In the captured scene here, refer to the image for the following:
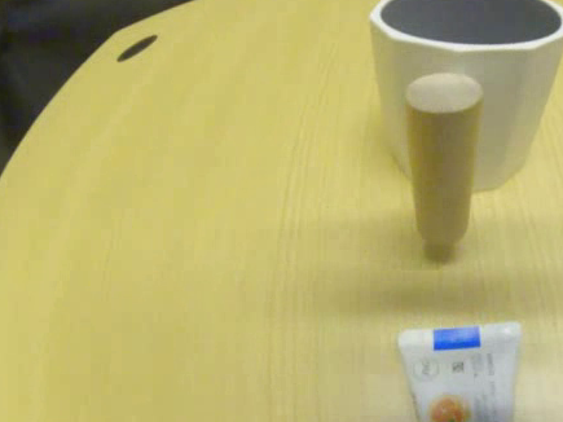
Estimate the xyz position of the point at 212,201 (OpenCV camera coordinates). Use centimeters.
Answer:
(-4.2, -0.8, 25.2)

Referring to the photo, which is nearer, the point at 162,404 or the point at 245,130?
the point at 162,404

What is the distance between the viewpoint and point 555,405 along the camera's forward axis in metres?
0.124

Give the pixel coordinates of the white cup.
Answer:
[471, 82]

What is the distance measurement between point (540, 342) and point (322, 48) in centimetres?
28.9

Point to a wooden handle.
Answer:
(441, 159)

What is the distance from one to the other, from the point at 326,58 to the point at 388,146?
12.5 centimetres

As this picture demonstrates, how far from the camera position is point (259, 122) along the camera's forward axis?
28.0 centimetres

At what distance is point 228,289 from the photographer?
213 mm

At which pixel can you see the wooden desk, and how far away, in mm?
[174, 289], 227 mm

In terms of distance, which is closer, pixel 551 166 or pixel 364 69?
pixel 551 166

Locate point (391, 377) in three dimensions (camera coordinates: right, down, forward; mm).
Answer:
(44, 80, 159)

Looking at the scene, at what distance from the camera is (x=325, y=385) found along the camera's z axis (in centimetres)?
16.7

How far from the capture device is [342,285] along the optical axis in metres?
0.191

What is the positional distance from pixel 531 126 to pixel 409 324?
0.120m

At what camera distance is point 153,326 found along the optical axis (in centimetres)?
21.9

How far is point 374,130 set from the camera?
24.3 cm

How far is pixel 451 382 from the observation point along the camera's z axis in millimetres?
140

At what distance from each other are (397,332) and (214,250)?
0.113 meters
